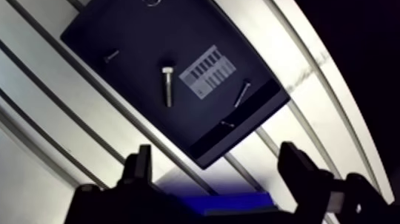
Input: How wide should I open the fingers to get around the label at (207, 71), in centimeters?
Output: about 5.1 centimeters
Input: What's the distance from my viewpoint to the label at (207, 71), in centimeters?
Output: about 29.2 centimeters
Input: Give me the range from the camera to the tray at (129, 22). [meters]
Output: about 0.273 meters
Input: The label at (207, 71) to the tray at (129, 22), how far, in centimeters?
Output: about 9.6 centimeters
